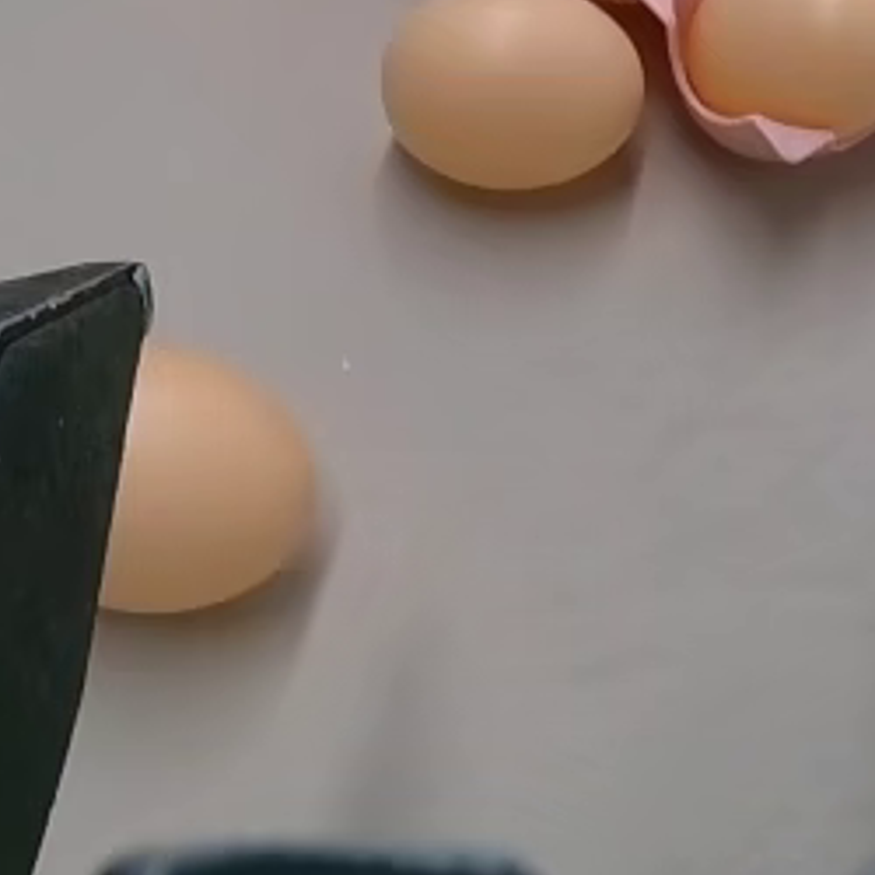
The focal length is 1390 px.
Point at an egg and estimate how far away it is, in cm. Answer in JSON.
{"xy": [509, 78], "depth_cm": 24.0}
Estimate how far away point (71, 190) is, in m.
0.25
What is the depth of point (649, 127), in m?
0.28
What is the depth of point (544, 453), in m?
0.23
